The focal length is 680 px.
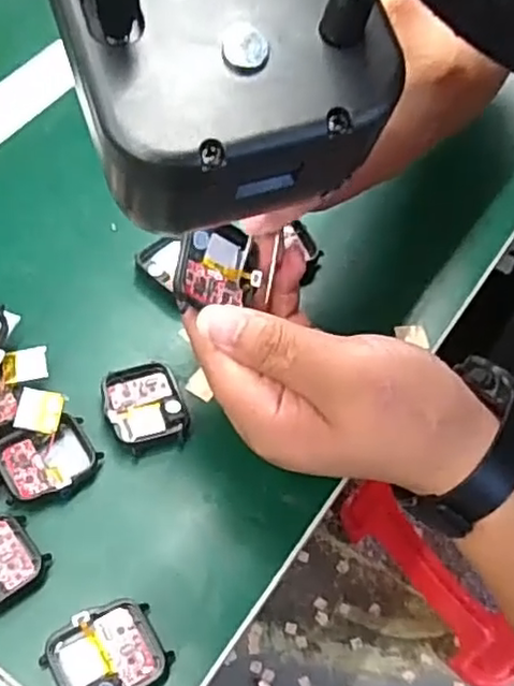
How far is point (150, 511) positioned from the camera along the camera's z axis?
308 millimetres

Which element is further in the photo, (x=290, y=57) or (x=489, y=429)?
(x=489, y=429)

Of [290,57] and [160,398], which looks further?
[160,398]

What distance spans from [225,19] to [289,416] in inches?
7.23

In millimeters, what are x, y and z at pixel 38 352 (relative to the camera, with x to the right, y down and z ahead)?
(-110, 6, 331)

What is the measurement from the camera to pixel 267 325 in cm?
28.1

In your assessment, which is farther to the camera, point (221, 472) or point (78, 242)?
point (78, 242)

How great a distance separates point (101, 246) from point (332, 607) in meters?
0.78

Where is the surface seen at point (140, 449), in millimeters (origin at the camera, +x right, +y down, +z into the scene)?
(-57, 53, 322)

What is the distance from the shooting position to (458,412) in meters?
0.28

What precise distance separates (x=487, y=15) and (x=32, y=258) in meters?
0.32

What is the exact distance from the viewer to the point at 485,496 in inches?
11.58

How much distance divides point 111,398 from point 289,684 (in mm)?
753

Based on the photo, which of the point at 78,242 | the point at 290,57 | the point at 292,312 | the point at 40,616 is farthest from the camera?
the point at 78,242

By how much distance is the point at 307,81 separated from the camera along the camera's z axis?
0.375 ft

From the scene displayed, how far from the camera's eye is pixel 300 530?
0.31 metres

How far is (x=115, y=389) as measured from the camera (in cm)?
33.4

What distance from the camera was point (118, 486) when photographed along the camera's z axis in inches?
12.29

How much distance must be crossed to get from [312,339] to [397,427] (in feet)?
0.16

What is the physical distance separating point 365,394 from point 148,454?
0.11m

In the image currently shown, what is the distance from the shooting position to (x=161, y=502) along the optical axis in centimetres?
31.1

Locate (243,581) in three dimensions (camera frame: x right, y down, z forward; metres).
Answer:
(-0.007, 0.106, 0.292)

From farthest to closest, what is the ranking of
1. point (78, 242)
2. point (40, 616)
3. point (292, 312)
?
point (78, 242) → point (292, 312) → point (40, 616)
